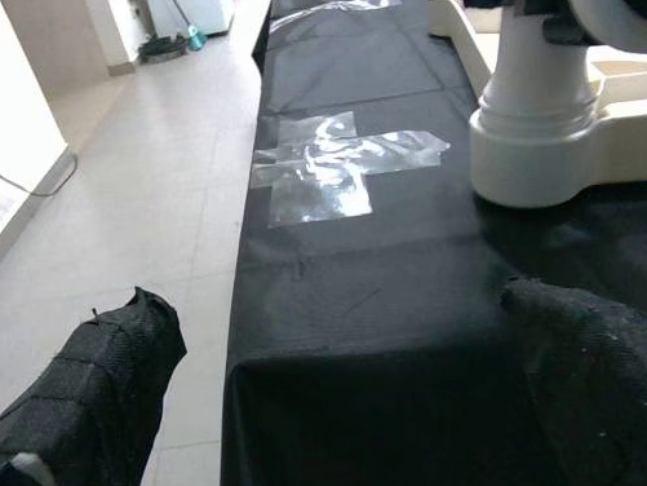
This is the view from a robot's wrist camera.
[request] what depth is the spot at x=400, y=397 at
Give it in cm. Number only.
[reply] 20.5
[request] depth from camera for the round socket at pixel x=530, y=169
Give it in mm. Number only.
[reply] 248
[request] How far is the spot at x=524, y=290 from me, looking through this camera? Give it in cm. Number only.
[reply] 10.0
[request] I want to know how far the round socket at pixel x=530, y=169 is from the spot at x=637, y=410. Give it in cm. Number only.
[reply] 19.6
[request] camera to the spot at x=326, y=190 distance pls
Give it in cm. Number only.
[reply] 31.8
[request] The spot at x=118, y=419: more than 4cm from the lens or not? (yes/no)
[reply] Yes
